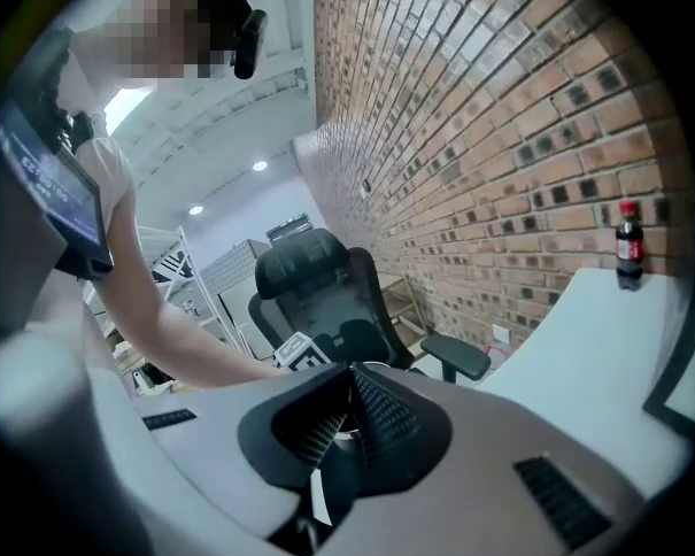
- the point at 488,302 z distance from camera: 24 inches
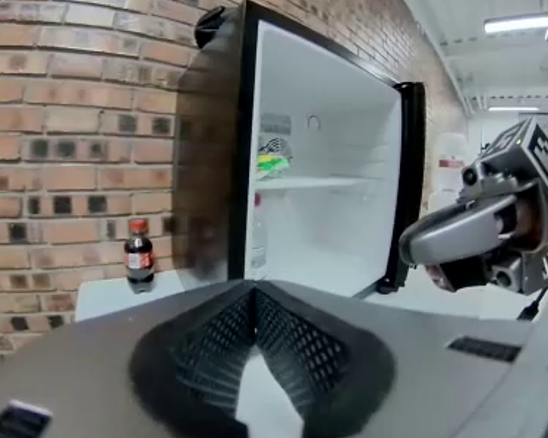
- the small cola bottle near 142,255 z distance from camera: 16 inches
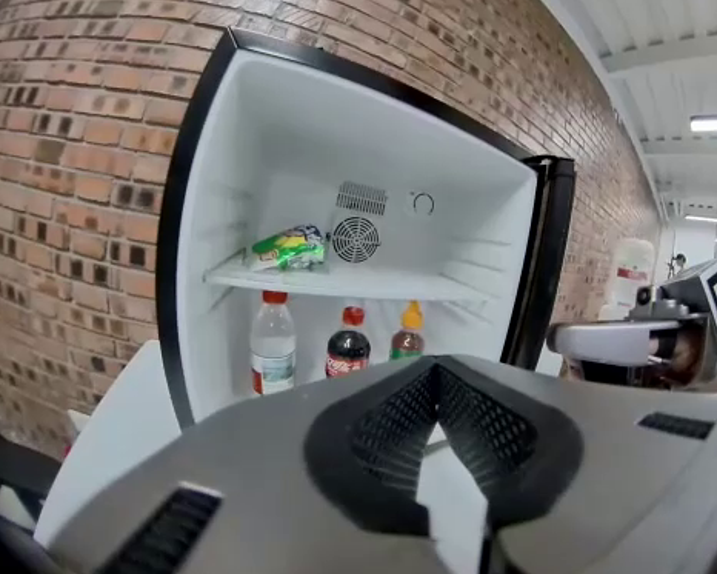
- the green snack packet near 286,250 z distance from camera: 11 inches
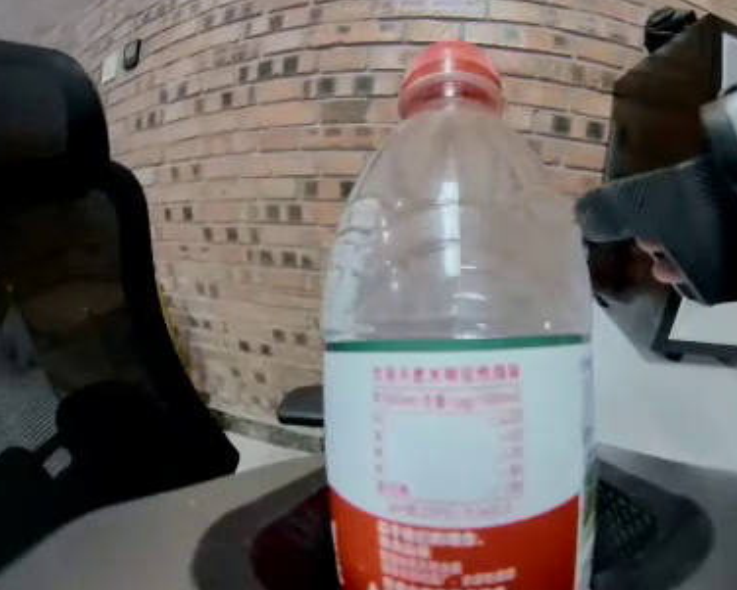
- the point at 265,71 z distance from camera: 25 inches
